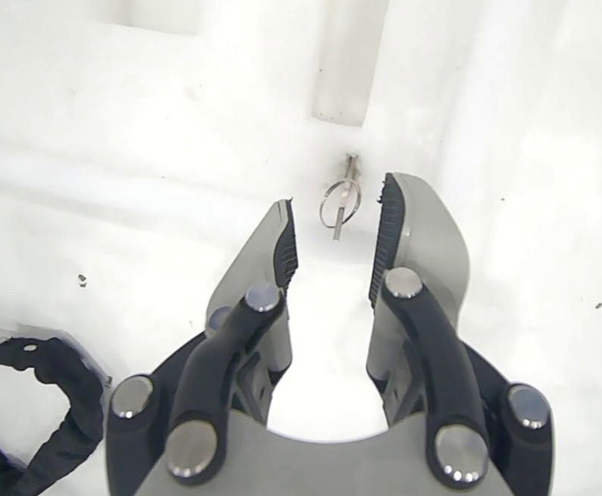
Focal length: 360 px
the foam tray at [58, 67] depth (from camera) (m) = 0.172
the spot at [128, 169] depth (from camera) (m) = 0.205
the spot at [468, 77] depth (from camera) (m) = 0.140
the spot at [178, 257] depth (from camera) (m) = 0.224
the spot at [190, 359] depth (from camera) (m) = 0.082
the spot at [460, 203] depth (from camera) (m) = 0.172
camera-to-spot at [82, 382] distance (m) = 0.266
